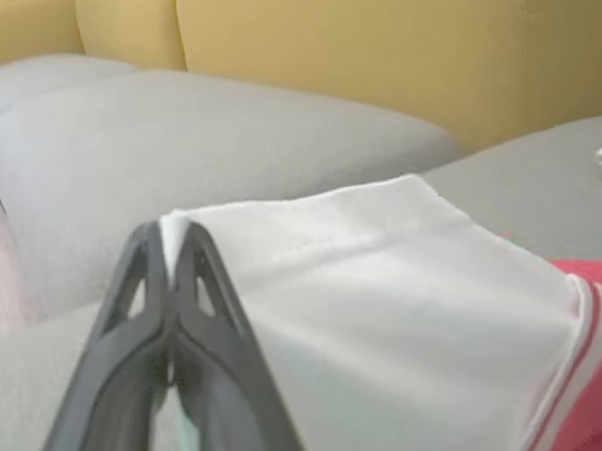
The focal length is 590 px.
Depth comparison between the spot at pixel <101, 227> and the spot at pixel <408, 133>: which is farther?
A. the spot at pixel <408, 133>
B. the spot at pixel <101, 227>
A. the spot at pixel <408, 133>
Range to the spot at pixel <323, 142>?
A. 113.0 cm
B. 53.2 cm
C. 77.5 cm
C. 77.5 cm
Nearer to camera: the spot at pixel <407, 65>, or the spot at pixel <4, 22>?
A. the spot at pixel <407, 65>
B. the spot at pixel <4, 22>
A. the spot at pixel <407, 65>
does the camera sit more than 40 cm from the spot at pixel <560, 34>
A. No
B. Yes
B. Yes
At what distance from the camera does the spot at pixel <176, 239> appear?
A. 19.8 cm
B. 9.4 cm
B. 9.4 cm
